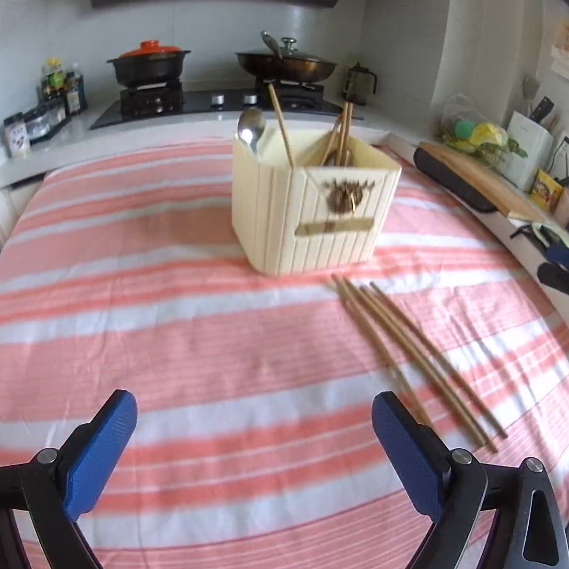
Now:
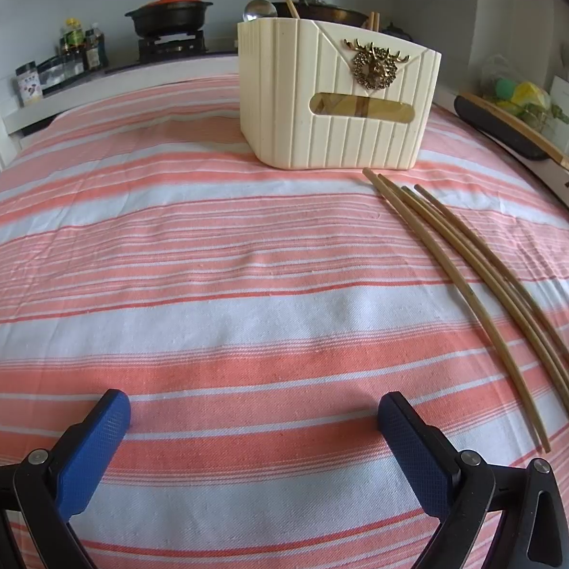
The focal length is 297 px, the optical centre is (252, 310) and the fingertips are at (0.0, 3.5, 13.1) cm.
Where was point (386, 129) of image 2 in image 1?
[351, 237]
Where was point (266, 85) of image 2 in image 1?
[262, 219]
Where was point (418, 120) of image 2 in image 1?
[377, 225]
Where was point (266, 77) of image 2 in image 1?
[262, 213]
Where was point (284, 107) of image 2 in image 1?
[275, 237]
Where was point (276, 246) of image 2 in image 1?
[274, 355]
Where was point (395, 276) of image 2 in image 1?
[350, 369]
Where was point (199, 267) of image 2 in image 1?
[228, 373]
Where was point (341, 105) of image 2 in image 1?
[317, 228]
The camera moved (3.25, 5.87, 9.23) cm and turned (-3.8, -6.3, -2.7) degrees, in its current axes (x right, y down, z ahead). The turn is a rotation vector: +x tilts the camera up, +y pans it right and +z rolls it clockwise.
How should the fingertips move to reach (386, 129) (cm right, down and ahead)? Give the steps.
In image 1: (351, 237)
Lens distortion: too large to triangulate
Depth ≈ 19.5 cm
Right of the camera ≈ 11.2 cm
Down from the camera ≈ -15.1 cm
From the fingertips = (right, down, depth) − fingertips = (11.2, -15.1, 19.5) − (0.0, 3.5, 13.1) = (11.2, -18.6, 6.4) cm
If I closed now, would that point be between the fingertips? no
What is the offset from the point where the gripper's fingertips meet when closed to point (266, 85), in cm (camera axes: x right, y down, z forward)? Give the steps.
In image 1: (262, 219)
Lens distortion: too large to triangulate
Depth ≈ 16.9 cm
Right of the camera ≈ 1.0 cm
Down from the camera ≈ -16.3 cm
From the fingertips = (right, down, depth) − fingertips = (1.0, -16.3, 16.9) − (0.0, 3.5, 13.1) = (1.0, -19.8, 3.8) cm
If I closed now, would that point be between the fingertips? no
